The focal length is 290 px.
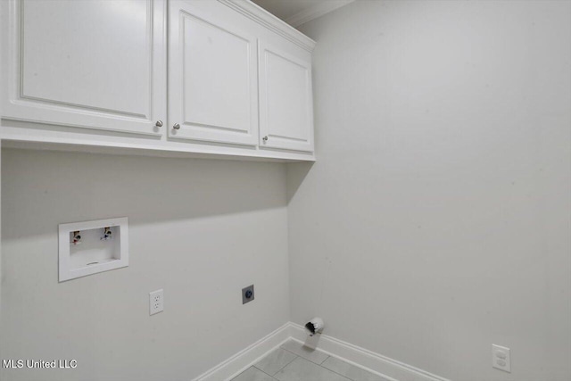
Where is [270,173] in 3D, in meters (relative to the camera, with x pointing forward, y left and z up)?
(2.14, 0.11, 0.13)

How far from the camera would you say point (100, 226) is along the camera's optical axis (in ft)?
4.18

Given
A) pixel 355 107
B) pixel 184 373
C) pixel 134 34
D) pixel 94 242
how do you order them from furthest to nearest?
pixel 355 107 > pixel 184 373 > pixel 94 242 > pixel 134 34

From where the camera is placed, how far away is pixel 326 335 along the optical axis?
2053 millimetres

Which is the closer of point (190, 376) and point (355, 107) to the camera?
point (190, 376)

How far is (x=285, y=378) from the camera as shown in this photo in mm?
1739

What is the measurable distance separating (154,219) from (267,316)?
111 centimetres

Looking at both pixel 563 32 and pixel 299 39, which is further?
pixel 299 39

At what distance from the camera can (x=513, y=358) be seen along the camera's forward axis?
140cm

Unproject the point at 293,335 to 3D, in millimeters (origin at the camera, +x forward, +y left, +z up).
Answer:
(2225, -59, -1123)

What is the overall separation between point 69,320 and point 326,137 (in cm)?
171

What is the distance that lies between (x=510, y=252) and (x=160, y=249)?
69.1 inches

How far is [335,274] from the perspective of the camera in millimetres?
2014

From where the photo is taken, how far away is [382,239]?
1.81 meters

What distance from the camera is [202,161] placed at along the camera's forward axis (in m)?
1.71

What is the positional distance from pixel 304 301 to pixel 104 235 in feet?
4.74

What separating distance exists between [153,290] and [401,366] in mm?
1494

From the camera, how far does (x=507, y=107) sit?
4.60 feet

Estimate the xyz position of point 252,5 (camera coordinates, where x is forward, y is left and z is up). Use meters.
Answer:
(1.54, 0.18, 0.99)

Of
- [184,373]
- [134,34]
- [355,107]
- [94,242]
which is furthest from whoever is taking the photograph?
[355,107]

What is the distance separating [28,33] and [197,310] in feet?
4.67

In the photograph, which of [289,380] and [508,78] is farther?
[289,380]

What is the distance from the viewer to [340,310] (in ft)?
6.55
